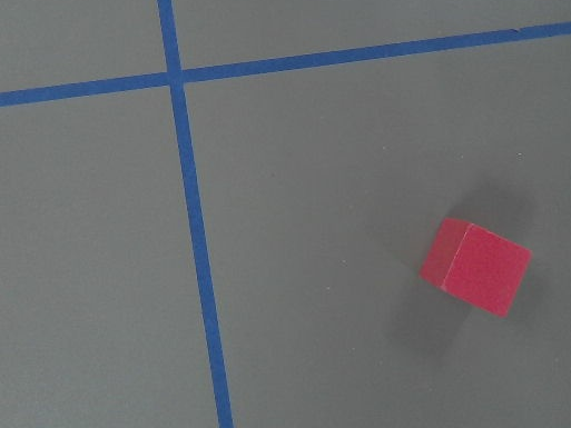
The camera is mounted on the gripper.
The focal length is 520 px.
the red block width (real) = 2.6 inches
